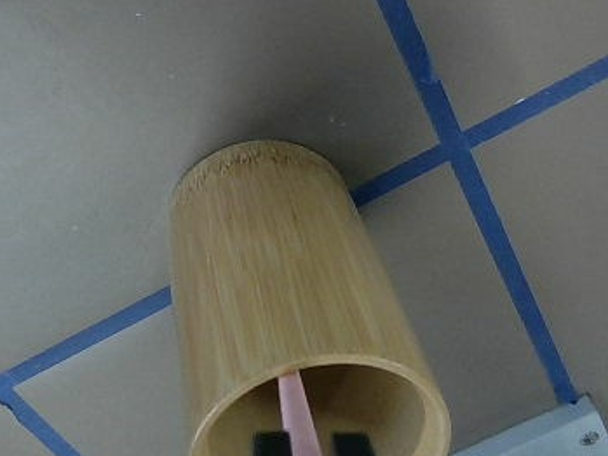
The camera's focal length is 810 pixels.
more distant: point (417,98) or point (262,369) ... point (417,98)
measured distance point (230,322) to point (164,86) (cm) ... 10.8
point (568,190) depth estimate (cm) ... 37.0
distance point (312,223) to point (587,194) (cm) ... 15.5
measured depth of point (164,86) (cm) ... 30.4
